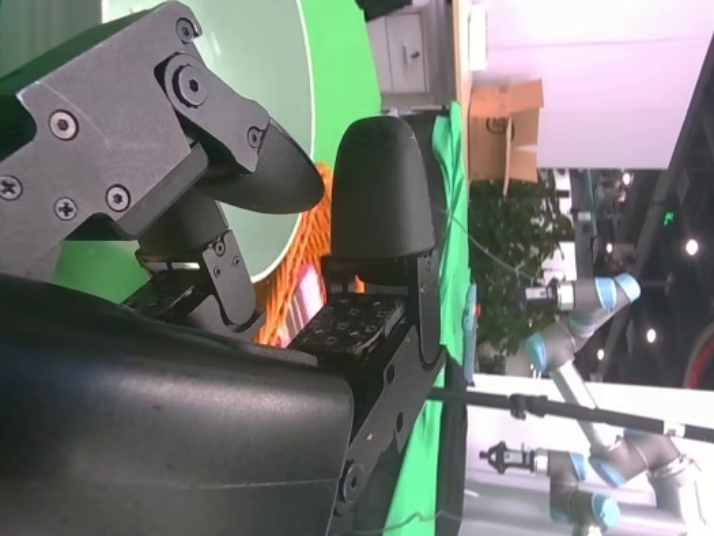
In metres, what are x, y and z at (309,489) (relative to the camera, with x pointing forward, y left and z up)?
(0.096, 0.009, -0.040)

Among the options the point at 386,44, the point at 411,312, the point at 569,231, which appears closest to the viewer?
the point at 411,312

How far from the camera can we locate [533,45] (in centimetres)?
228.3

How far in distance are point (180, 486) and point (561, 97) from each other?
2.699m

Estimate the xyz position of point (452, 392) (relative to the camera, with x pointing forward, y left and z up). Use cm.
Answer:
(93.3, -16.8, -21.9)

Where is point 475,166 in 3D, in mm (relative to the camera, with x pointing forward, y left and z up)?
(2497, -561, 481)

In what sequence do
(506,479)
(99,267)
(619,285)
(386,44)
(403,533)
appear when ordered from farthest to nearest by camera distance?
(386,44) > (506,479) > (619,285) > (403,533) > (99,267)

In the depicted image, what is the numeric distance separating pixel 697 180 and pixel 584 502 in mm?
4764

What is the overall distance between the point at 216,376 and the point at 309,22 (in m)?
0.604

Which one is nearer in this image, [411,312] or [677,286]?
[411,312]

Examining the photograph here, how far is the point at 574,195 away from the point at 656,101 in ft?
10.143

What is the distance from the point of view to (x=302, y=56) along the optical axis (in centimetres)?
31.8

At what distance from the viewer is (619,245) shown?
17.598 feet

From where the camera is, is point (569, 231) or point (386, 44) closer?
point (386, 44)

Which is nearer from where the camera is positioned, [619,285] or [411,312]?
[411,312]

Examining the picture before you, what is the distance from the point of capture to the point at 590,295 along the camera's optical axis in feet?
4.125

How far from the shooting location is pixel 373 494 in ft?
2.747

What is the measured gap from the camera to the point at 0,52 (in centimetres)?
20.3

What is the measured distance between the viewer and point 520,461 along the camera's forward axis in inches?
57.86

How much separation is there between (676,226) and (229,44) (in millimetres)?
5946

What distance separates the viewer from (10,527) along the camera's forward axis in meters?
0.062

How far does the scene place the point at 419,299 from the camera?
14.4 centimetres

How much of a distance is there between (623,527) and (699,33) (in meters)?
1.938
